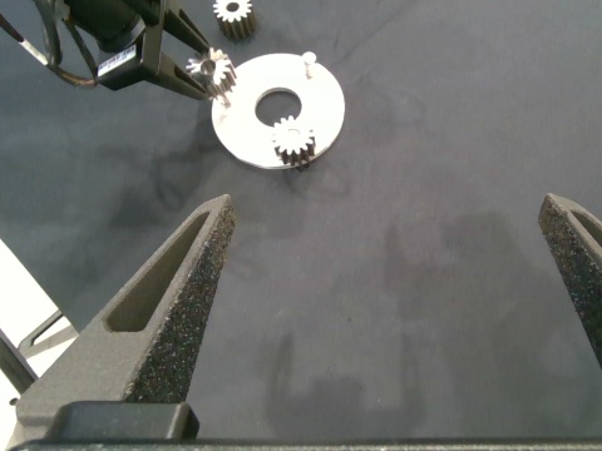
- How wide do my fingers need to spread to hold the silver planetary gear near column 211, row 68, in mm? Leave out the unit.
= 40
- What distance separates the silver planetary gear near column 211, row 68 from the camera, in mm? Leave out the unit.
= 393
